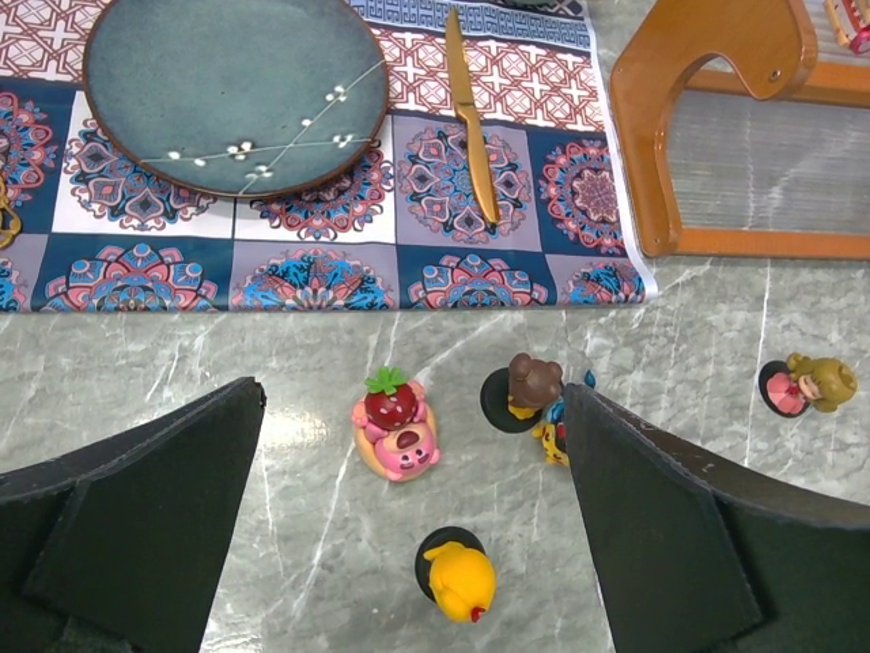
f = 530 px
Tell me how wide the strawberry cake toy at 394,421 is.
A: 2 in B: 3 in C: 1 in D: 4 in
A: 2 in
In three-dimensional space, how far apart are the gold knife at 457,67 and the strawberry cake toy at 394,421?
A: 12 in B: 6 in
A: 12 in
